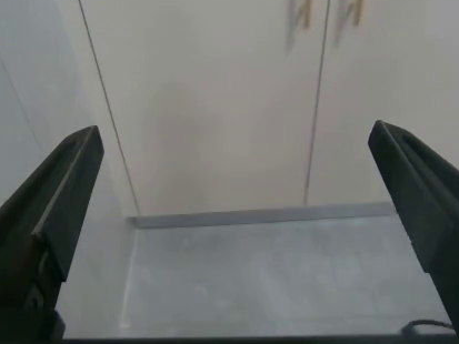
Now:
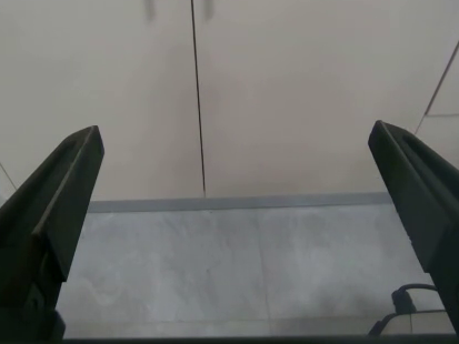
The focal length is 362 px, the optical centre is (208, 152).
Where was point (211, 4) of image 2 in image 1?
[340, 34]
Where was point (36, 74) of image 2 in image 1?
[184, 97]
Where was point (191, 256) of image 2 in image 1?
[294, 261]
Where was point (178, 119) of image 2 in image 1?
[295, 132]
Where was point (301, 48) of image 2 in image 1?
[409, 67]
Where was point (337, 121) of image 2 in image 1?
[431, 129]
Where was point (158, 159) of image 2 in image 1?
[271, 170]
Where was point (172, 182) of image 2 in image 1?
[278, 192]
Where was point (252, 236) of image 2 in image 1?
[346, 241]
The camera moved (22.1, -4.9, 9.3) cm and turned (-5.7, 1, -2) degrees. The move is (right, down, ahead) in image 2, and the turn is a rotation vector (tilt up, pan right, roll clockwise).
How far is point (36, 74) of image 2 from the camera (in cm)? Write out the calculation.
Match in image 1: (184, 97)
Lens distortion: small
With the camera's turn undone = (184, 97) rotated by (5.7, -1, 2) degrees = (180, 58)
Shift in x = 180 - 36 = 144 px
Pixels from centre = 180 - 208 = -28 px
Depth = (focal length * move right - pixels from centre * move ahead) / shift = (362 * 22.1 - (-28) * 9.3) / 144 = (8000.2 - (-260.4)) / 144 = 8260.6 / 144 = 57.4 cm
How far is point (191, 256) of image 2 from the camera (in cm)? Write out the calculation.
Match in image 1: (294, 261)
Lens distortion: small
With the camera's turn undone = (294, 261) rotated by (5.7, -1, 2) degrees = (282, 225)
Shift in x = 282 - 191 = 91 px
Pixels from centre = 282 - 208 = 74 px
Depth = (focal length * move right - pixels from centre * move ahead) / shift = (362 * 22.1 - 74 * 9.3) / 91 = (8000.2 - 688.2) / 91 = 7312 / 91 = 80.4 cm
